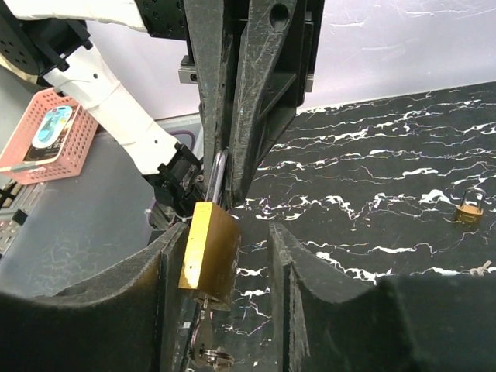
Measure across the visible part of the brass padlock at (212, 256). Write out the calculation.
True size ≈ 3.3 cm
Opposite edges: (204, 299), (221, 209)
Size in pixels = sqrt((221 - 204)^2 + (299 - 209)^2) = 92 px
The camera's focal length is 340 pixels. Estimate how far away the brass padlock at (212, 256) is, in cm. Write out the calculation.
Depth = focal length * true size / size in pixels = 340 * 3.3 / 92 = 12.2 cm
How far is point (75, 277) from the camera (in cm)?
63.6
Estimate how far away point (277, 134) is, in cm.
18.4
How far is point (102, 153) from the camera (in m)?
0.874
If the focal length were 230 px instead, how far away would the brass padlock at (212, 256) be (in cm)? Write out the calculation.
Depth = focal length * true size / size in pixels = 230 * 3.3 / 92 = 8.2 cm
